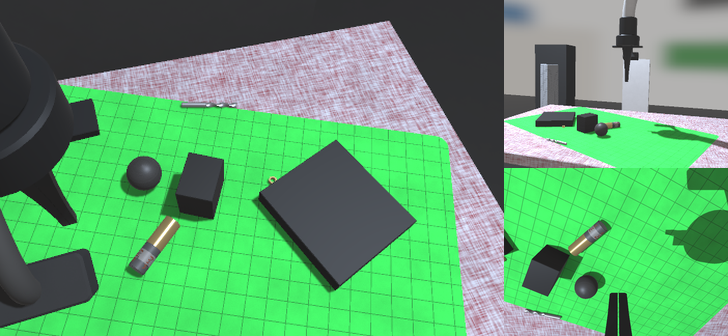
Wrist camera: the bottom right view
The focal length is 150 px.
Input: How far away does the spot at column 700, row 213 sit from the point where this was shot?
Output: Around 24.6cm
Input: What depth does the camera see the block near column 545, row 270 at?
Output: Around 23.0cm
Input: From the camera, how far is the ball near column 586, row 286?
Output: Around 26.4cm
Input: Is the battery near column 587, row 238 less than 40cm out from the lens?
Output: Yes
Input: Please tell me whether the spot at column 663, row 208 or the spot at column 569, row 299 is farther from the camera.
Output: The spot at column 569, row 299
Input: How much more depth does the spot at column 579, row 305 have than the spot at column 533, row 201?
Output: Around 9.5cm
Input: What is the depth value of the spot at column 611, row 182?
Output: Around 22.7cm
